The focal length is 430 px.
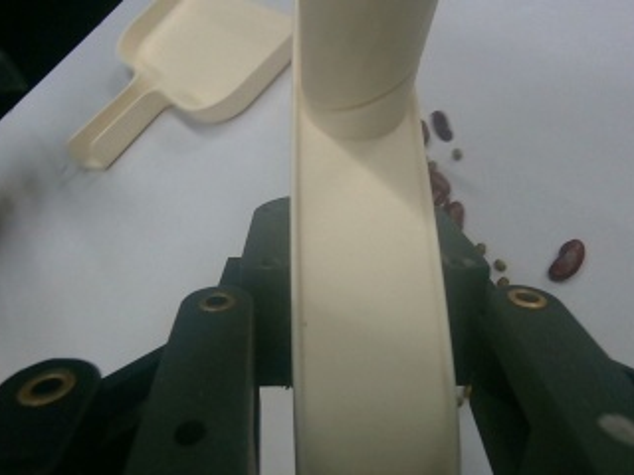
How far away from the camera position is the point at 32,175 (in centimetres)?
36.2

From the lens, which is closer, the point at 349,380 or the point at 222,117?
the point at 349,380

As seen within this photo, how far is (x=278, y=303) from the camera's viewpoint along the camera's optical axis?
80 millimetres

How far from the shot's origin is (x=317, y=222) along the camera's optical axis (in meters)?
0.081

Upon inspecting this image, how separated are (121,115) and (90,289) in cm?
12.7

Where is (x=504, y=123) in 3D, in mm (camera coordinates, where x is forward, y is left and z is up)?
(210, -91, 56)

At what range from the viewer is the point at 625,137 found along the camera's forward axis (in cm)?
18.5

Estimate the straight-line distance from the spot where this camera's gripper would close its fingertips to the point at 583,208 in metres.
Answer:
0.124

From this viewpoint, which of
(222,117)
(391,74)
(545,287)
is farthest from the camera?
(222,117)

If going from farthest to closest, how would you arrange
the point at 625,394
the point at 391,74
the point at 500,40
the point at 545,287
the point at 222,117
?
the point at 222,117 > the point at 500,40 > the point at 545,287 > the point at 391,74 > the point at 625,394

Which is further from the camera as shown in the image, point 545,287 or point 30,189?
point 30,189

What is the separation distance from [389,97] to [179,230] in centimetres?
20.9

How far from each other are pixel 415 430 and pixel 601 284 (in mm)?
135

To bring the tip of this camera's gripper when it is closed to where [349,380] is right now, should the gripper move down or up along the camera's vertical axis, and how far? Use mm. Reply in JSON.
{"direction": "down", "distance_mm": 17}

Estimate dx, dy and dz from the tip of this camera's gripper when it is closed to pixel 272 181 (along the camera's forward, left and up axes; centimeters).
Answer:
(14.1, 3.4, 4.0)

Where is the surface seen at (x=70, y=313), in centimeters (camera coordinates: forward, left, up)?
(27.1, 15.7, -4.9)

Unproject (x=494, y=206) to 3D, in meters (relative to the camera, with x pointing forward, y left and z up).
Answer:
(0.194, -0.080, 0.014)

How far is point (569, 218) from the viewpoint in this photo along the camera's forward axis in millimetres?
179

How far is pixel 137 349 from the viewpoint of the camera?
0.783 feet

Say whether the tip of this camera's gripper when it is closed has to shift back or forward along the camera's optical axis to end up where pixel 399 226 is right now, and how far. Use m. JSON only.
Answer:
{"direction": "back", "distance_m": 0.032}

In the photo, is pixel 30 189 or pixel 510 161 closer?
pixel 510 161

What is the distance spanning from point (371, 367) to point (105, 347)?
0.224m

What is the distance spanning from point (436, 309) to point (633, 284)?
0.130 m

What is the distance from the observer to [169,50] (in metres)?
0.360

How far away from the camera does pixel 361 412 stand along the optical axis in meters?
0.068

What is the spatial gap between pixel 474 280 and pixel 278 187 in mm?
181

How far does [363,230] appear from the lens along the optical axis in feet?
0.265
